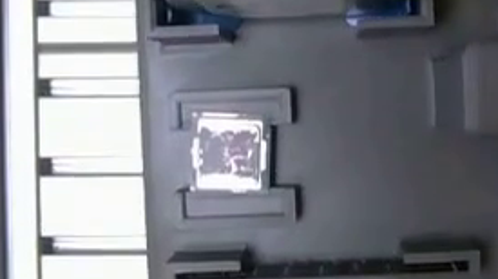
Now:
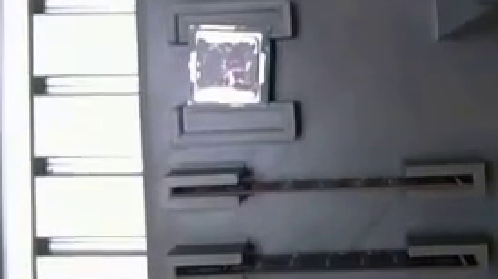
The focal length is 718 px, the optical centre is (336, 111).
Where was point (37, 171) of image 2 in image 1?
[43, 250]
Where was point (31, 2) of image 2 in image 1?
[37, 86]
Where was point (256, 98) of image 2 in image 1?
[257, 184]
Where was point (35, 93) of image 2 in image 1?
[41, 174]
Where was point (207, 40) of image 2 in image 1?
[209, 128]
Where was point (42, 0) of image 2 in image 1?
[47, 83]
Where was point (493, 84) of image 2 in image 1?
[489, 168]
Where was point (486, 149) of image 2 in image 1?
[481, 231]
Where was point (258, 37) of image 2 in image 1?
[259, 125]
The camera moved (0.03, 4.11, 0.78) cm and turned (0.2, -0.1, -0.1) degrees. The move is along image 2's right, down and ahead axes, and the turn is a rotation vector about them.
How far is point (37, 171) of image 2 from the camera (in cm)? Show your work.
Same point in image 1: (43, 250)
Lens distortion: small
Corrected for the turn = (43, 250) rotated by (-0.2, 0.1, 0.1) degrees = (44, 252)
Disparity in y = 252 - 171 = 81 px
Pixels from centre = 252 - 111 = 141 px
Depth = (focal length × move down - pixels from centre × move ahead) / disparity = (718 × 4.11 - 141 × 0.78) / 81 = (2950.98 - 109.98) / 81 = 2841 / 81 = 35.1 cm
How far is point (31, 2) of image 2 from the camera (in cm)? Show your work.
Same point in image 1: (37, 86)
Lens distortion: small
Corrected for the turn = (37, 86) rotated by (-0.2, 0.1, 0.1) degrees = (39, 88)
Disparity in y = 88 - 2 = 86 px
Pixels from centre = 88 - 111 = -23 px
Depth = (focal length × move down - pixels from centre × move ahead) / disparity = (718 × 4.11 - (-23) × 0.78) / 86 = (2950.98 - (-17.94)) / 86 = 2968.92 / 86 = 34.5 cm
